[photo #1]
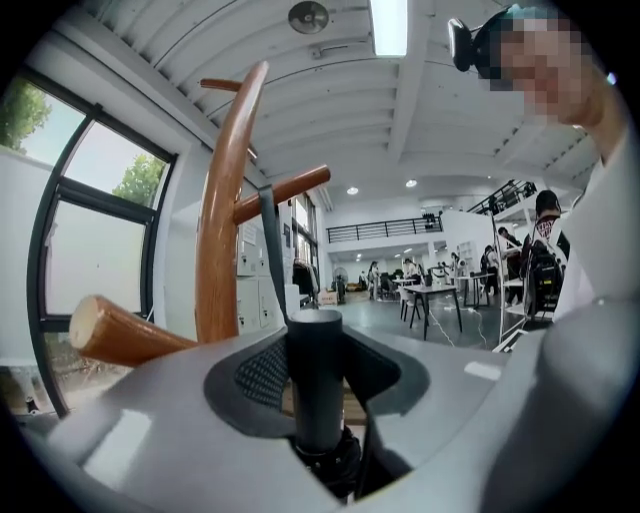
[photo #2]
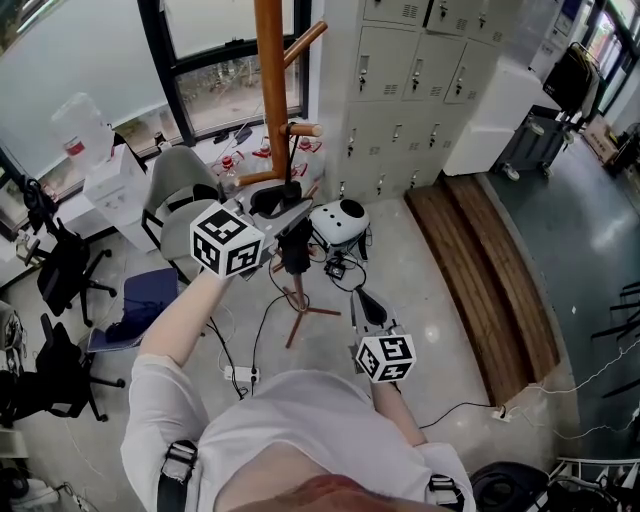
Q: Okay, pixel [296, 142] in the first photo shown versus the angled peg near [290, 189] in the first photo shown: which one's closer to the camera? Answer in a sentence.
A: Of the two, pixel [296, 142] in the first photo shown and the angled peg near [290, 189] in the first photo shown, the one nearest the camera is the angled peg near [290, 189] in the first photo shown.
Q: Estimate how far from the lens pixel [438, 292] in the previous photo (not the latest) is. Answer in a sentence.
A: Relative to the camera, pixel [438, 292] in the previous photo (not the latest) sits at a depth of 1.95 m.
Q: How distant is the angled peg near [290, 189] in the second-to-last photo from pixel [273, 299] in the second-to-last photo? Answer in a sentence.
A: The 3D distance between pixel [273, 299] in the second-to-last photo and the angled peg near [290, 189] in the second-to-last photo comes to 1.54 m.
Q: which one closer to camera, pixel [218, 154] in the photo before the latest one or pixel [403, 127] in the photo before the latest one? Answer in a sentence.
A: In the depth comparison of pixel [218, 154] in the photo before the latest one and pixel [403, 127] in the photo before the latest one, the closer one is pixel [218, 154] in the photo before the latest one.
